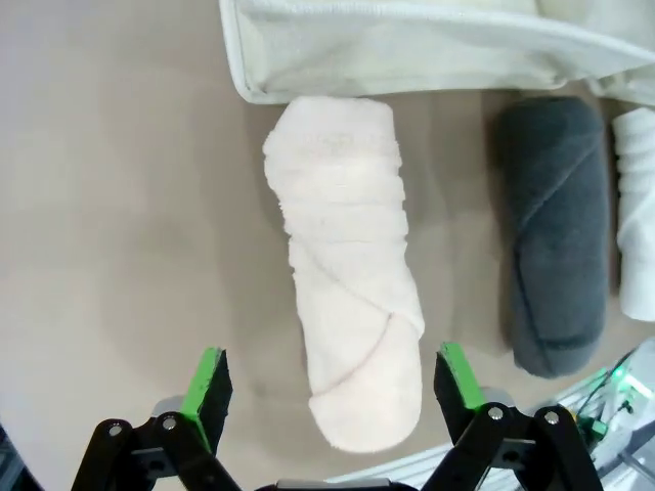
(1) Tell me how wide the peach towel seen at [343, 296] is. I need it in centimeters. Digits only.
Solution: 6.2
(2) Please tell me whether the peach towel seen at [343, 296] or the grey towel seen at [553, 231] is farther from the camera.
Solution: grey towel
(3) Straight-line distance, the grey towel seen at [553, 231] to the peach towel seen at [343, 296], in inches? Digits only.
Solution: 6.1
